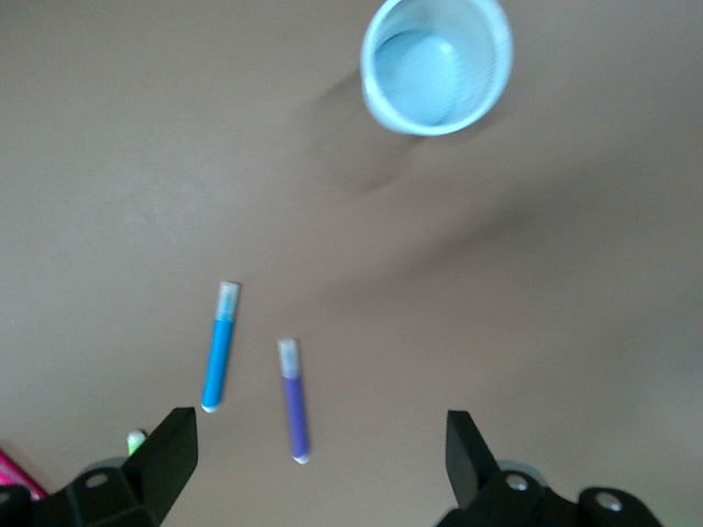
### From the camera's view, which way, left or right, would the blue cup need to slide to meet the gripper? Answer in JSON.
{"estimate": "left"}

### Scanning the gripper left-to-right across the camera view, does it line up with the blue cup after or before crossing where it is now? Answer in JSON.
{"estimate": "after"}

